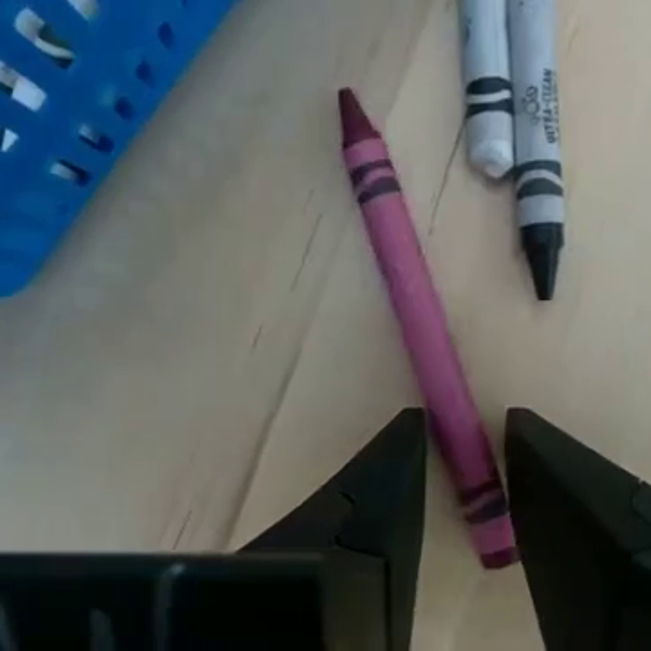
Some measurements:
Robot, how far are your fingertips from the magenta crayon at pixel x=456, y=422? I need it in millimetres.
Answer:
5 millimetres
